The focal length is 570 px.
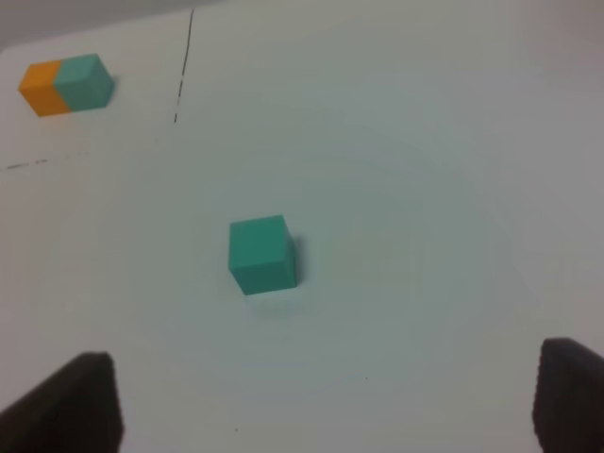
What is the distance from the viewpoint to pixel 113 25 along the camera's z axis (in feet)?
2.351

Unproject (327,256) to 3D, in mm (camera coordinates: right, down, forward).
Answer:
(21, 20, 433)

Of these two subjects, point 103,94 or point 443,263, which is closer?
point 443,263

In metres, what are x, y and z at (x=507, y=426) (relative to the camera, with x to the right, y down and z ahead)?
(0.120, 0.114, 0.333)

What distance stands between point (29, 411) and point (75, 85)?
0.555 m

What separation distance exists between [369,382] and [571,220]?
7.43 inches

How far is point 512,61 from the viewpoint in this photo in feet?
1.736

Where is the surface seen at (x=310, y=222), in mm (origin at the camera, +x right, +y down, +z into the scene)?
(9, -6, 457)

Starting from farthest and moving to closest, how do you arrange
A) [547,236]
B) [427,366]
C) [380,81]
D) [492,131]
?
[380,81] → [492,131] → [547,236] → [427,366]

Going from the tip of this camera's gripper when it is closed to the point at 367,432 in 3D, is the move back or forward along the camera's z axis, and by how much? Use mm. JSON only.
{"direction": "forward", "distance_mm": 226}

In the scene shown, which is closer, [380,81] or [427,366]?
[427,366]

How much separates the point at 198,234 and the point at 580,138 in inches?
12.49

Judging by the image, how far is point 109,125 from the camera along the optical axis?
58.8 centimetres

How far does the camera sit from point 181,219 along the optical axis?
0.487 metres

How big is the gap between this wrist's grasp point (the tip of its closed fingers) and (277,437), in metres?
0.255

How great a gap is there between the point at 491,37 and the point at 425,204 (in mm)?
219

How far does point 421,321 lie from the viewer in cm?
38.5

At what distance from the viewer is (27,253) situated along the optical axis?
49.6 centimetres

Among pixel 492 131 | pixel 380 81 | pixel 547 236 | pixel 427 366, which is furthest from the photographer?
pixel 380 81

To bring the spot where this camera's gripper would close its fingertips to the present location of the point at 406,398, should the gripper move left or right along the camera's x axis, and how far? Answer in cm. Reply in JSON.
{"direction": "right", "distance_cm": 6.1}

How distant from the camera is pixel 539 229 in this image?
1.350 feet

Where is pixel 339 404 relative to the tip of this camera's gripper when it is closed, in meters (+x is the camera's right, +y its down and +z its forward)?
(0.020, 0.079, 0.240)

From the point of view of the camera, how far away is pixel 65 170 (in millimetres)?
557

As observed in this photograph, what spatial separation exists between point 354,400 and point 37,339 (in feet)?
0.814

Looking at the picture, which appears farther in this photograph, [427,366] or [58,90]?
[58,90]

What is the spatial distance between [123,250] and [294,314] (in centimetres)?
16.6

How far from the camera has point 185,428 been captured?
370 mm
